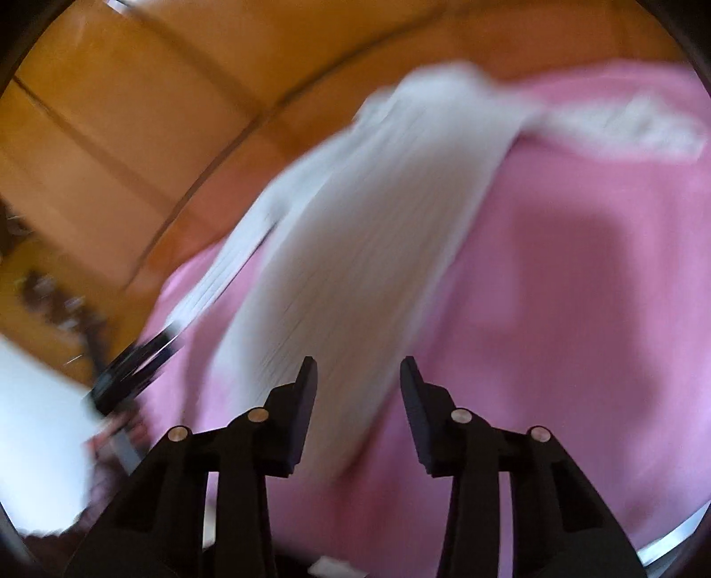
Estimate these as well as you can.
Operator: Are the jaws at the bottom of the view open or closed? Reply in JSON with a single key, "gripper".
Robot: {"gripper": "open"}
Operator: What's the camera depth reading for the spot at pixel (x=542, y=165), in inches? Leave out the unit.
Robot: 8.2
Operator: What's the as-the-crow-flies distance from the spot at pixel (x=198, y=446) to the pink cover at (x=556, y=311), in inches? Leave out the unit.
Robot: 8.2
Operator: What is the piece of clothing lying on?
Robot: It is lying on a pink cloth that covers the surface.
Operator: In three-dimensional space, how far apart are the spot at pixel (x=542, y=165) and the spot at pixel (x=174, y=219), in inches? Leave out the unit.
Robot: 33.2
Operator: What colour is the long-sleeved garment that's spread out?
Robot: It is white.
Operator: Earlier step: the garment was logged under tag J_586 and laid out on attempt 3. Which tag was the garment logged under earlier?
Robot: Tag J_586
